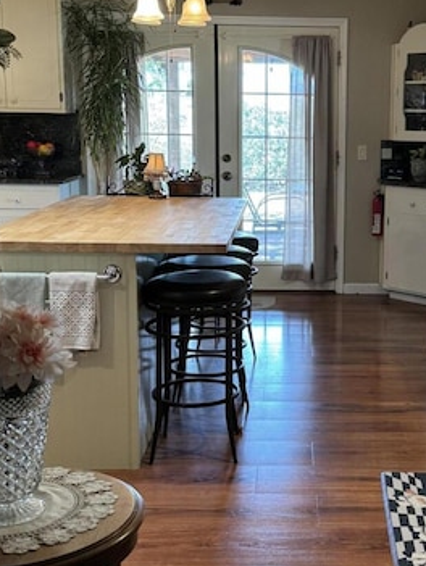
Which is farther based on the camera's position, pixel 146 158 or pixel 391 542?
pixel 146 158

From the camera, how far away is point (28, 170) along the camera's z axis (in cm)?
670

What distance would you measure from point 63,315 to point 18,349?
2.15 meters

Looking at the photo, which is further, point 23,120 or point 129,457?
point 23,120

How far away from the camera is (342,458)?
3791 millimetres

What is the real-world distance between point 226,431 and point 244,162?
328 centimetres

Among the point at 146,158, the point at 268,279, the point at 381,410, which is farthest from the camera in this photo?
the point at 268,279

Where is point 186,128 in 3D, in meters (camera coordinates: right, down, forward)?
(-0.20, -1.21, 7.01)

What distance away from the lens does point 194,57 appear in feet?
22.7

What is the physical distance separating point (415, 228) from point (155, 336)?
326cm

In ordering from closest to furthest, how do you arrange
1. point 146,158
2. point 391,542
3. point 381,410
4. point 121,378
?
point 391,542, point 121,378, point 381,410, point 146,158

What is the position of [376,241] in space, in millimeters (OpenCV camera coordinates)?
(1317, -337, 7009)

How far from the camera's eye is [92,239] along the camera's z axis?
358cm

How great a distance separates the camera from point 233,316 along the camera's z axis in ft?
13.6

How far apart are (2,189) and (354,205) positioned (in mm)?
2642

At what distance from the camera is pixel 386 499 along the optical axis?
3360mm

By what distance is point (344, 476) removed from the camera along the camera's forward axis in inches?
142

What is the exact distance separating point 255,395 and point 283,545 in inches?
64.8

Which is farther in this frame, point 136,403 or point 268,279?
point 268,279

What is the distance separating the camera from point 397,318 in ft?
20.5

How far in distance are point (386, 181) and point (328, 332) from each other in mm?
1518

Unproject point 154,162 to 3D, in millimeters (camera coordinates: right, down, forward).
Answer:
(-351, -742, 5506)

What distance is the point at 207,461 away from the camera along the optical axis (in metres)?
3.84
